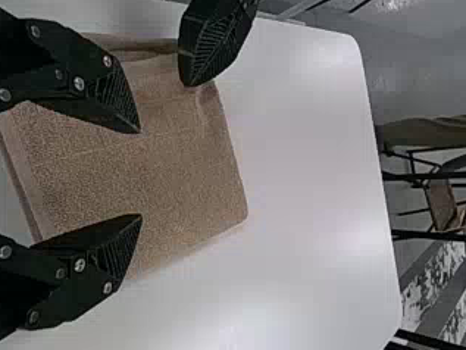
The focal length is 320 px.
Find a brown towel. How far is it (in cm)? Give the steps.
Pixel: (93, 174)
Opposite edges: (18, 190), (222, 113)
Size in pixels = √((222 - 18)² + (190 - 113)²) = 218 px
Actual size ≈ 18.3 cm
Depth = focal length × actual size / size in pixels = 320 × 18.3 / 218 = 26.9 cm
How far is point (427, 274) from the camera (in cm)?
290.1
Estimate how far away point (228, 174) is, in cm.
32.8
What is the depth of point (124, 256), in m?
0.167
